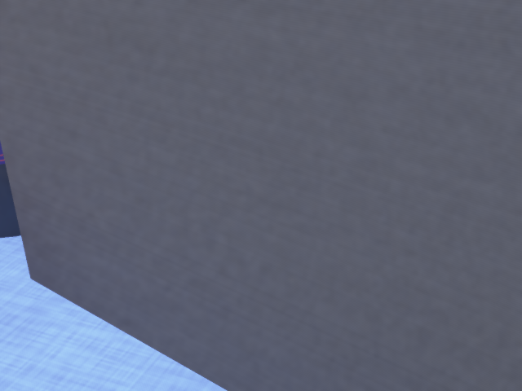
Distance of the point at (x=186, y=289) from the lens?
10.6 inches.
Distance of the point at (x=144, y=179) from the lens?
10.3 inches.
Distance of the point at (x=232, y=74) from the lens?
8.4 inches.
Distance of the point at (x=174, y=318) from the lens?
11.1 inches.
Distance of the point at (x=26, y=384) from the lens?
11.2 inches.
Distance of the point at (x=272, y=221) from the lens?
8.9 inches.
